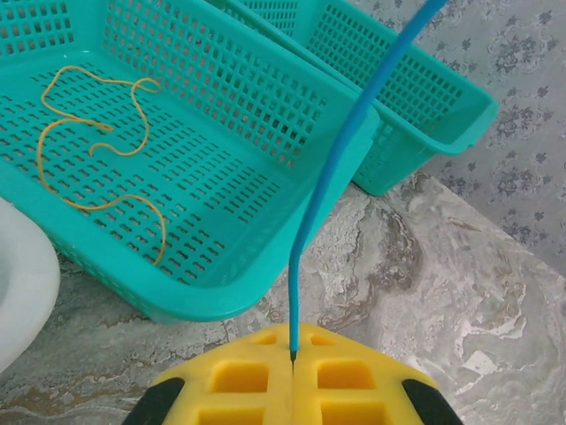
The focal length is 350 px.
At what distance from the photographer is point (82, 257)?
12.8 centimetres

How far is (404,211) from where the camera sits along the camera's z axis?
0.406 meters

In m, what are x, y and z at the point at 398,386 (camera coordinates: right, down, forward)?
(0.019, 0.030, 0.060)

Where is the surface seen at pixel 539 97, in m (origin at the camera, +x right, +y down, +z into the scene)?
(0.328, -0.150, 0.447)

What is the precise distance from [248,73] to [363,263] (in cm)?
21.0

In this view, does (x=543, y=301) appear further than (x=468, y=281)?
Yes

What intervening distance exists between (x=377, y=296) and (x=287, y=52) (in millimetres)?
233

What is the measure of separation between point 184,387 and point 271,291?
0.212m

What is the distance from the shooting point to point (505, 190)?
0.512 metres

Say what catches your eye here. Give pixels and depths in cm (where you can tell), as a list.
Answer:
- yellow cable (91, 152)
- teal basket (230, 302): 13.6 cm
- blue cable (339, 150)

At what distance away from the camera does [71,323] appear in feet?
0.675

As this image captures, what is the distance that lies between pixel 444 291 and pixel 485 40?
34.7 centimetres

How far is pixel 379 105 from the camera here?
1.026 feet

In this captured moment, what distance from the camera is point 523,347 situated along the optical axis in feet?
1.074

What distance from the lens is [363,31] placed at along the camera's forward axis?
53.0 centimetres

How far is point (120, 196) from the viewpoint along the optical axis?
273mm

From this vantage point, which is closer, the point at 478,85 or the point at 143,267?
the point at 143,267

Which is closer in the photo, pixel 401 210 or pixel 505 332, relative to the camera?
pixel 505 332
